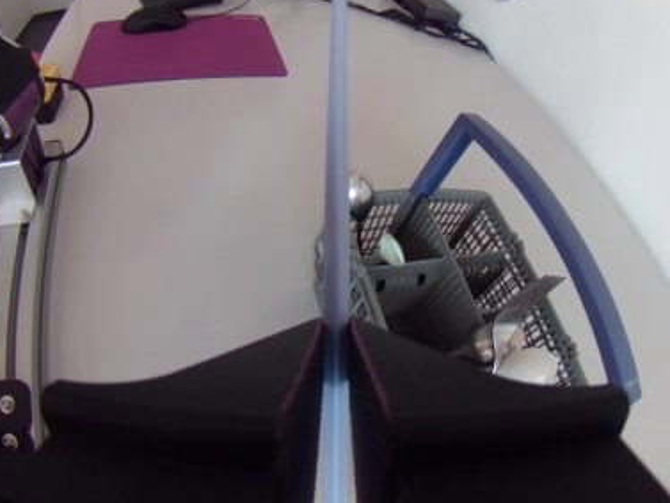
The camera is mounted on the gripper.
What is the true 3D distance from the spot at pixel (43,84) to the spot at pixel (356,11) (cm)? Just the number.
78.4

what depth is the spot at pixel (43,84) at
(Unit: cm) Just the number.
26.4

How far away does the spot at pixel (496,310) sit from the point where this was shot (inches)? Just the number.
12.8

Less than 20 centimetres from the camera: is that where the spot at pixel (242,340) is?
nope

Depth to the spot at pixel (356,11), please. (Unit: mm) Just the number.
842

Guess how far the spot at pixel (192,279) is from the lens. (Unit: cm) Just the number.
36.2

